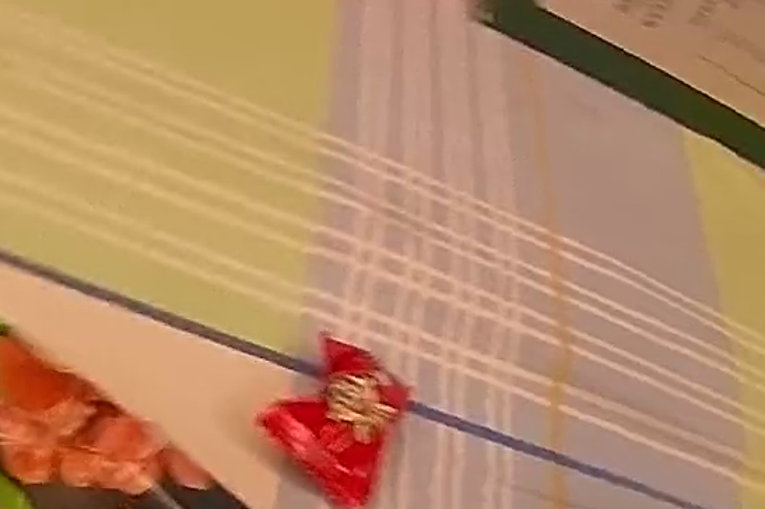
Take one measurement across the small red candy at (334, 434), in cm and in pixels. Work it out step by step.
Physical size ~ 2.9 cm
Edges: (302, 471), (388, 374)
Size in pixels = sqrt((388 - 302)**2 + (471 - 374)**2) = 130 px
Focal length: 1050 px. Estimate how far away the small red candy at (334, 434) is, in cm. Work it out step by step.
Depth = focal length * physical size / size in pixels = 1050 * 2.9 / 130 = 23.4 cm
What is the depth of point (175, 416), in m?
0.230
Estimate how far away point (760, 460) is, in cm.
29.5
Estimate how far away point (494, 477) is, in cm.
25.4
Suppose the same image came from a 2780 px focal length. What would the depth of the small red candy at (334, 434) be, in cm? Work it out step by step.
Depth = focal length * physical size / size in pixels = 2780 * 2.9 / 130 = 62.0 cm
